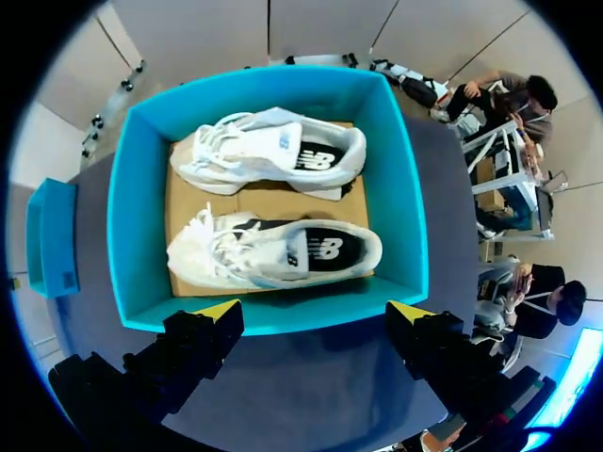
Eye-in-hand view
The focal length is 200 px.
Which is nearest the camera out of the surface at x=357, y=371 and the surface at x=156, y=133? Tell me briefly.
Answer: That would be the surface at x=156, y=133.
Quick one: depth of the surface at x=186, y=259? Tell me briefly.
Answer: Around 217 mm.
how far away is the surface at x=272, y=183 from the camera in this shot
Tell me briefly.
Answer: 306 mm from the camera.
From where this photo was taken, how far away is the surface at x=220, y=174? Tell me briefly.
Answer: 235 mm.
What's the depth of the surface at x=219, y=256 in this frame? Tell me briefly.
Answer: The depth is 211 mm.
